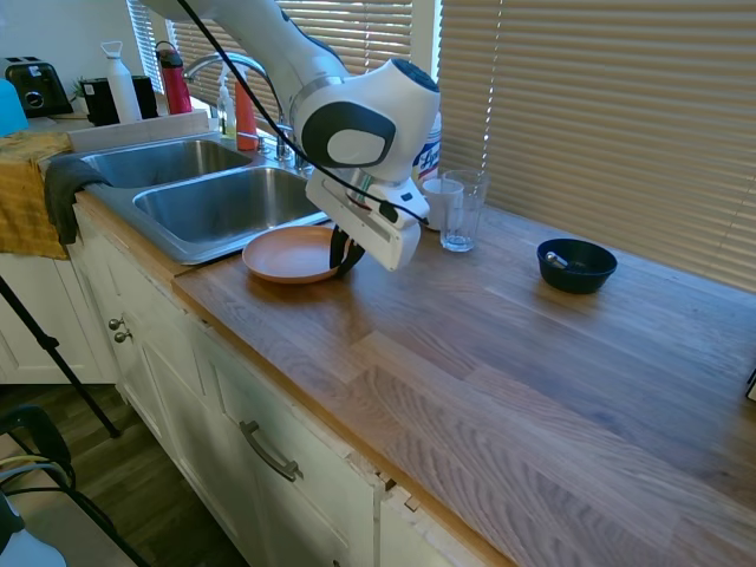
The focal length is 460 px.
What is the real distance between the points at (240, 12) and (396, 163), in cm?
23.5
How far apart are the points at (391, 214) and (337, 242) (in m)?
0.146
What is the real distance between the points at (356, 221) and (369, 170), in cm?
10.0
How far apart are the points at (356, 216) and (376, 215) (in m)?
0.050
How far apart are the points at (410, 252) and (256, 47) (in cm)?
31.3
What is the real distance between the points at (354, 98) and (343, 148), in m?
0.054
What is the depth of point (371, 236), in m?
0.665
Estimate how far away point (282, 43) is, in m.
0.534
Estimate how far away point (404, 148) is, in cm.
56.7
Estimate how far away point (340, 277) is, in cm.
75.0
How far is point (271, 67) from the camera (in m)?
0.554
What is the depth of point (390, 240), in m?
0.648
